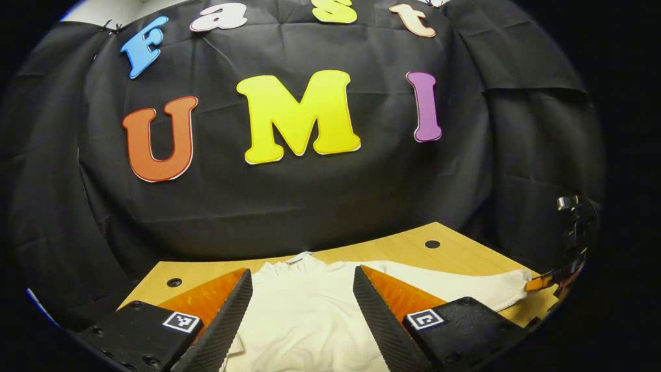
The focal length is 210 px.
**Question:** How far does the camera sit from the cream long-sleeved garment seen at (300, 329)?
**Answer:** 0.314 m

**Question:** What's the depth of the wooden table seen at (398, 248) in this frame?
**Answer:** 0.630 m

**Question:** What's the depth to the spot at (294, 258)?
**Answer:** 0.629 m

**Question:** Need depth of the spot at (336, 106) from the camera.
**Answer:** 0.578 m

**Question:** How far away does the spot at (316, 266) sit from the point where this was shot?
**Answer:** 0.575 m

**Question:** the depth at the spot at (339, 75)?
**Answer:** 0.560 m

